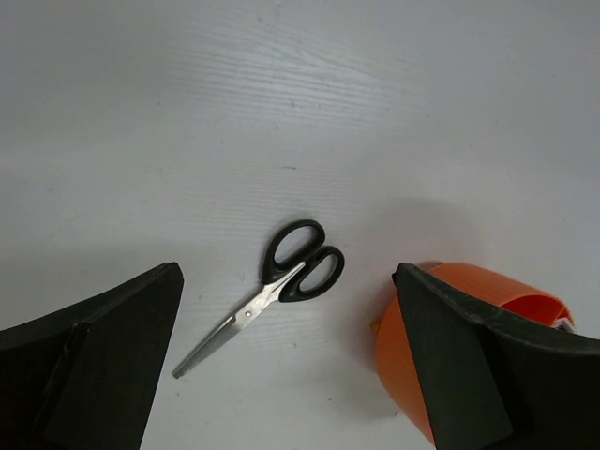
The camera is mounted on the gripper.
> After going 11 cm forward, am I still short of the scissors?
No.
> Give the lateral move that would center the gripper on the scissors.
Left by 0.9 cm.
